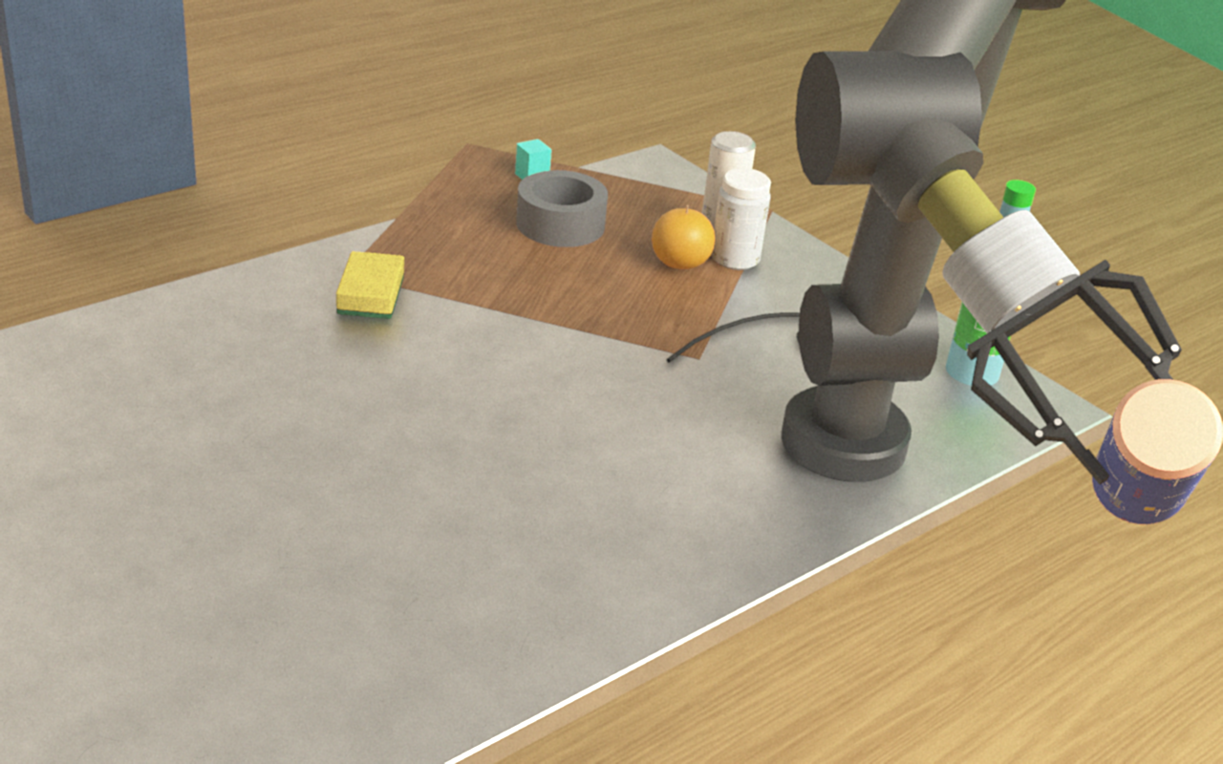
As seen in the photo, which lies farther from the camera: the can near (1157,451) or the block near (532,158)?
block

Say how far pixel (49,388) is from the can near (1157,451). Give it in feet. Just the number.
3.5

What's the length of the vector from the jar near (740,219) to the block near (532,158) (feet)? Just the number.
1.0

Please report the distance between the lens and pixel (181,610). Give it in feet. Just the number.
4.3

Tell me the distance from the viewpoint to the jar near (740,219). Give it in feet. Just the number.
5.9

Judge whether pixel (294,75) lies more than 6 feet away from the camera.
Yes

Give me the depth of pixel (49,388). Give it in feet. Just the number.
5.1

